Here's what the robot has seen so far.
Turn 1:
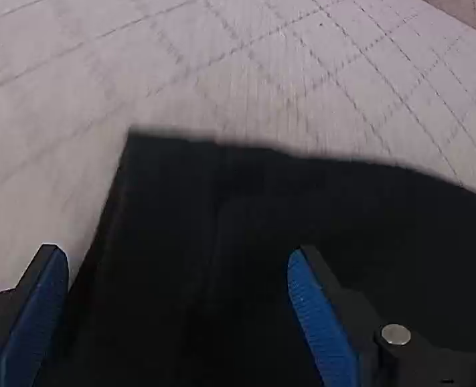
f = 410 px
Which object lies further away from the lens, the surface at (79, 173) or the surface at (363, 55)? The surface at (363, 55).
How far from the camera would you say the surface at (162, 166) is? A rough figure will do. Approx. 115 millimetres.
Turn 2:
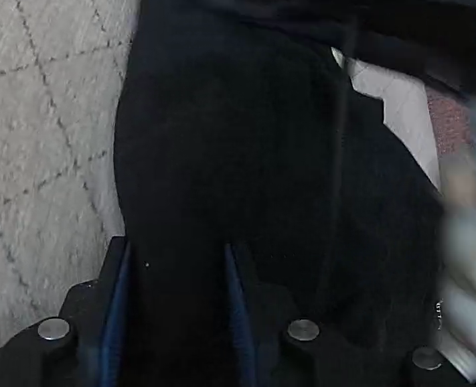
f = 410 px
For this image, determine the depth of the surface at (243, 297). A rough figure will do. Approx. 101 millimetres.
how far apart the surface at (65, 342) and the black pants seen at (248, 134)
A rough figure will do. Approx. 107 millimetres.
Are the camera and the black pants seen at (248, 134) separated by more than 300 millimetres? No.
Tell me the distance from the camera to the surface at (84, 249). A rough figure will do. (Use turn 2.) Approx. 121 millimetres.
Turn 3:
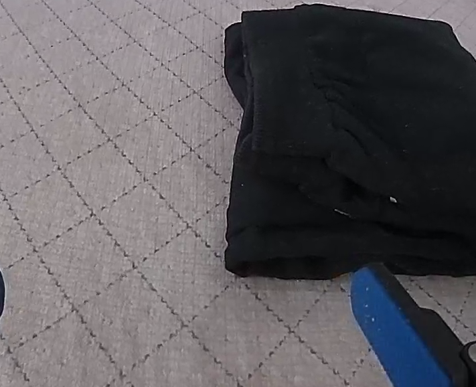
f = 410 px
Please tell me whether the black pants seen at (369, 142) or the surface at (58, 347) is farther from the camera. The black pants seen at (369, 142).
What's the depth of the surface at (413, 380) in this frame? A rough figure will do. Approx. 81 millimetres.
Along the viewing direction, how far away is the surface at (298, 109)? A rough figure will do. Approx. 200 millimetres.
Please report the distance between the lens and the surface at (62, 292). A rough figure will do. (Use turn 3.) Approx. 168 millimetres.
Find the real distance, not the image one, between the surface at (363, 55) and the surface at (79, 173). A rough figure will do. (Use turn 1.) Approx. 128 millimetres.
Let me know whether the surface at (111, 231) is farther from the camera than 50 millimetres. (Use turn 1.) Yes.
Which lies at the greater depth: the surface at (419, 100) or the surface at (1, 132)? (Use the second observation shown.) The surface at (419, 100).
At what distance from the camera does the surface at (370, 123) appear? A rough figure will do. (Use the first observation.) Approx. 153 millimetres.
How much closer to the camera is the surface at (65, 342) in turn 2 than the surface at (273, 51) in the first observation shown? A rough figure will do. 73 millimetres.
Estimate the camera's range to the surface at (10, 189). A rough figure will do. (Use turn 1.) Approx. 97 millimetres.
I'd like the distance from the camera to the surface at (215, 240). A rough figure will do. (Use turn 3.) Approx. 202 millimetres.
